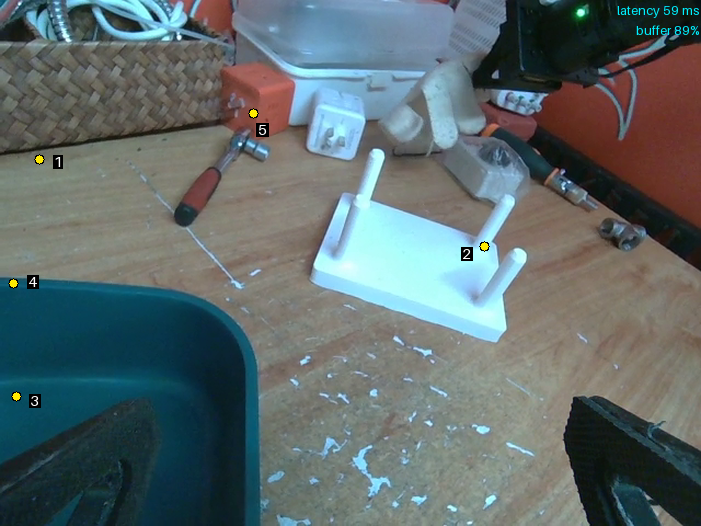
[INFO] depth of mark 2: 0.399 meters
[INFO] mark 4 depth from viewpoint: 0.189 meters
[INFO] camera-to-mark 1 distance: 0.352 meters
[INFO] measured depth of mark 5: 0.446 meters
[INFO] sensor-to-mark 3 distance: 0.213 meters
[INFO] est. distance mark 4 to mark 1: 0.220 meters
